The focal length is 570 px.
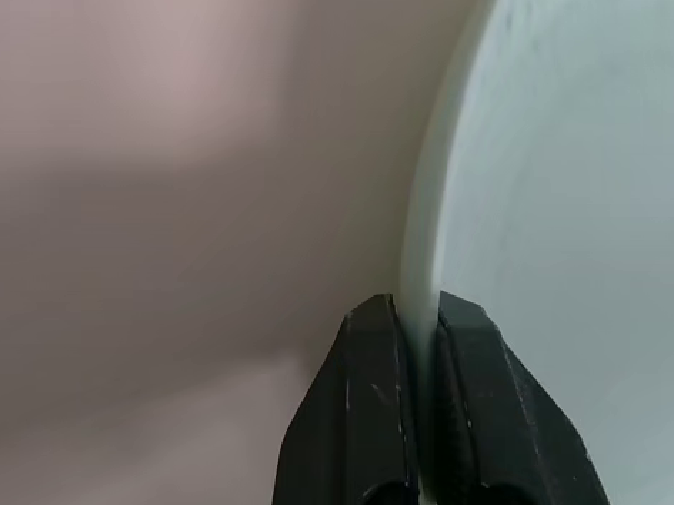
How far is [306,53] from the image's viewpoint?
0.095 meters

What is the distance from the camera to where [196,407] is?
0.306 feet

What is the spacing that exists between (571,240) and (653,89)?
4.3 cm

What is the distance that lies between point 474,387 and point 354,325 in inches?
0.70

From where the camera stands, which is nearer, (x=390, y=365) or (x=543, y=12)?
(x=390, y=365)

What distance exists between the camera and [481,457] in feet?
0.204

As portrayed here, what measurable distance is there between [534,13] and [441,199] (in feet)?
0.157

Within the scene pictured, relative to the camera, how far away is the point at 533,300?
11.4 cm

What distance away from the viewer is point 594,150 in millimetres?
120

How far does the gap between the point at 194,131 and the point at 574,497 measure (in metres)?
0.072

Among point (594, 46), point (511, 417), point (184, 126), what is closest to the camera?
point (511, 417)

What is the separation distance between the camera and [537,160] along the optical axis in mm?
112

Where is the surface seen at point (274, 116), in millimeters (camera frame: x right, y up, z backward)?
(-10, 22, -94)

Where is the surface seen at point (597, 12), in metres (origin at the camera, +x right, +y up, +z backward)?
(0.054, 0.050, -0.114)

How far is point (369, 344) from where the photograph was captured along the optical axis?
0.074m

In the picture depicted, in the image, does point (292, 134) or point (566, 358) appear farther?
point (566, 358)

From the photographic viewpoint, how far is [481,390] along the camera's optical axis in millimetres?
69

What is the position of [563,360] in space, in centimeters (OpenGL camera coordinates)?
(4.9, -2.4, -12.1)

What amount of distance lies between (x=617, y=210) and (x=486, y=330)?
0.222 ft

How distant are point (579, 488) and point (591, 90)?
0.284 ft

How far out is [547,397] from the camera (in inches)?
2.78

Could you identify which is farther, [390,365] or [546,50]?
[546,50]

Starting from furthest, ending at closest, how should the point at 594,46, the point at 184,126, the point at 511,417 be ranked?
the point at 594,46
the point at 184,126
the point at 511,417
